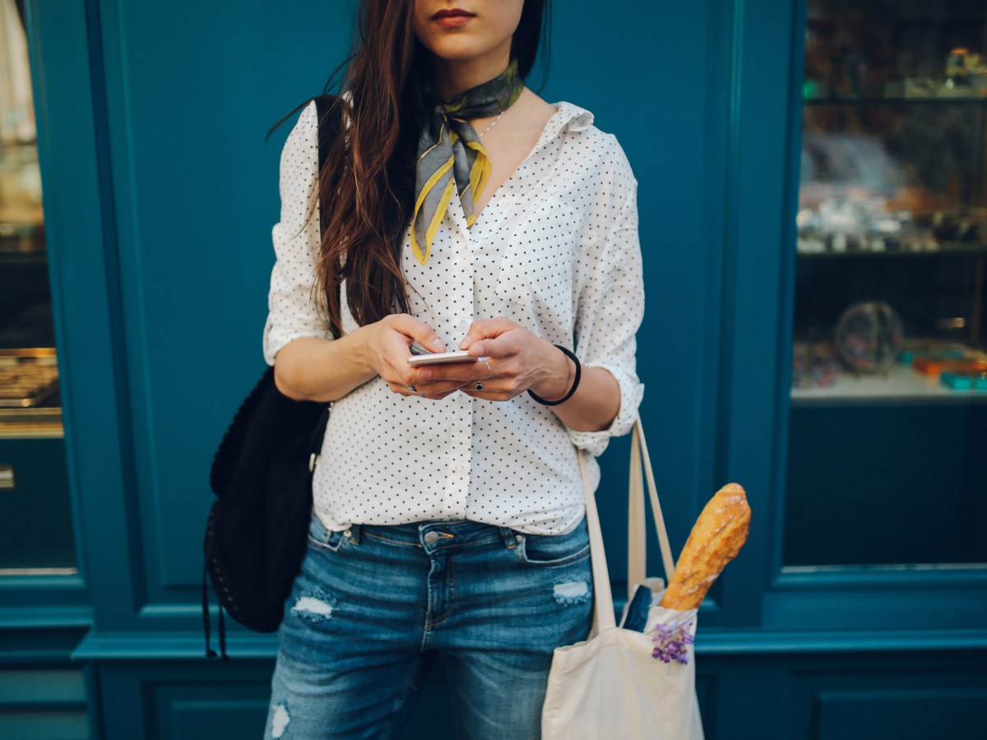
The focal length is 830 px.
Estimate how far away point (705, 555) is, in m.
1.315
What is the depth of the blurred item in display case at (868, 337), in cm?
233.2
